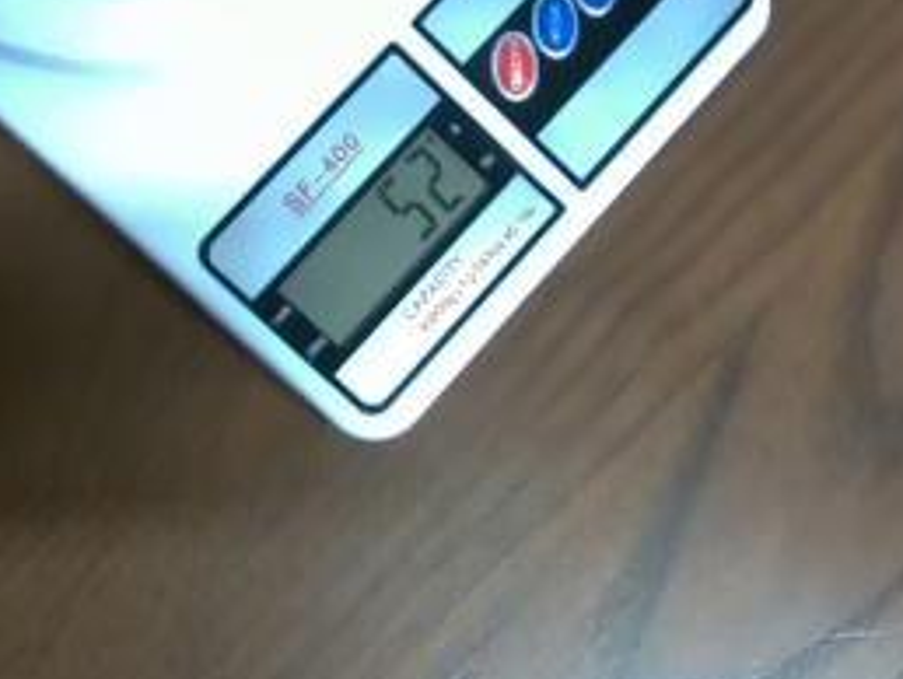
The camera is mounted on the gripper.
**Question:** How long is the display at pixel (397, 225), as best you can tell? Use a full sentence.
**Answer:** Lengthwise, the display at pixel (397, 225) comes in at around 2.0 inches.

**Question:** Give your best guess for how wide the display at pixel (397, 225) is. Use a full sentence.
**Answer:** To fit around the display at pixel (397, 225), the fingers should spread 0.8 inches.

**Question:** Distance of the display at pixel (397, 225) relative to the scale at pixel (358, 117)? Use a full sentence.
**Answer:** The distance of the scale at pixel (358, 117) from the display at pixel (397, 225) is about 1.0 inches.

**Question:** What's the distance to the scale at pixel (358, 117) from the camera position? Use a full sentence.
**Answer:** The estimated depth of the scale at pixel (358, 117) from the camera is 10.2 inches.

